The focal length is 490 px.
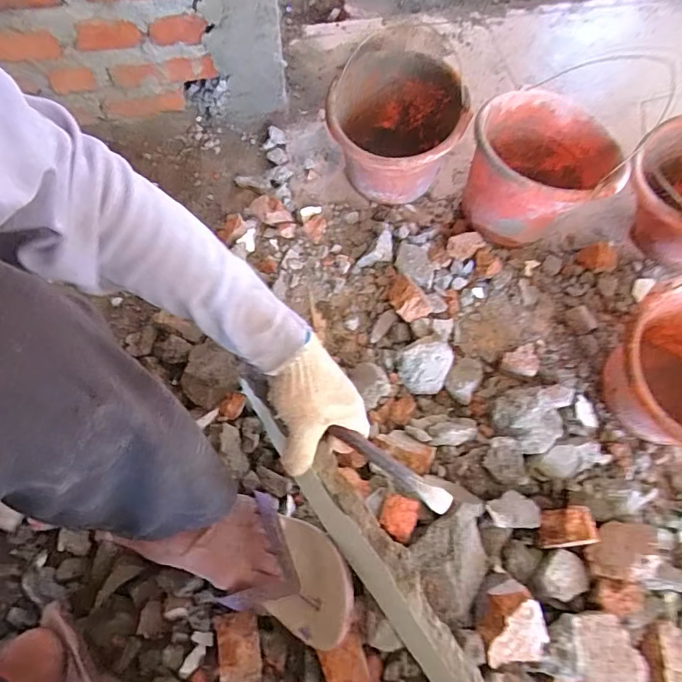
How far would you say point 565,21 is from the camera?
112.9cm

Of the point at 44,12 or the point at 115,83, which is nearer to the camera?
the point at 44,12

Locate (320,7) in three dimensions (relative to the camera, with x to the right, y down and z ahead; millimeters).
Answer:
(-48, -797, 1170)

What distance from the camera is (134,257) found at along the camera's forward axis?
1.119ft

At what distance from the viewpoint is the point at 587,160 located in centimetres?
83.7

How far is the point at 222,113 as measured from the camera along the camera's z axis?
3.212ft

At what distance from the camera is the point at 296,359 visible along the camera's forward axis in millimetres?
424

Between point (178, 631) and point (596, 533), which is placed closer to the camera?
point (178, 631)

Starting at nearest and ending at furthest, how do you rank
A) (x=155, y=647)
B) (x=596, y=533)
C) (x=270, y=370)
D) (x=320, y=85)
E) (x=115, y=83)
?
(x=270, y=370) → (x=155, y=647) → (x=596, y=533) → (x=115, y=83) → (x=320, y=85)

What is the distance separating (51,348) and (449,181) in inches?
34.01

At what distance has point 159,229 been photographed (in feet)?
1.107

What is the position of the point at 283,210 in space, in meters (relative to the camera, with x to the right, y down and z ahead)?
(-0.102, -0.230, 0.862)

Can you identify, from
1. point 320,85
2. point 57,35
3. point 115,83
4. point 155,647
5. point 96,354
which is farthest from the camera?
point 320,85

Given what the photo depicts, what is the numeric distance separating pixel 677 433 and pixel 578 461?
0.432 feet

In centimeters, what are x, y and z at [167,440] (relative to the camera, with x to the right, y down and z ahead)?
(-10.5, 6.0, 29.7)

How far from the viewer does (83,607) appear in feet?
1.978

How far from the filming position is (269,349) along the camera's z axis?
16.31 inches

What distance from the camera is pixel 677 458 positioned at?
27.61 inches

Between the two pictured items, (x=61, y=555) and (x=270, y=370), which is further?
(x=61, y=555)

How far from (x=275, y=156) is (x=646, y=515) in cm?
85.0

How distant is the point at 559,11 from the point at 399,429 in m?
1.074

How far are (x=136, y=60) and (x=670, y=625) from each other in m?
1.147

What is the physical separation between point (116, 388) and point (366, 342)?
55.4cm
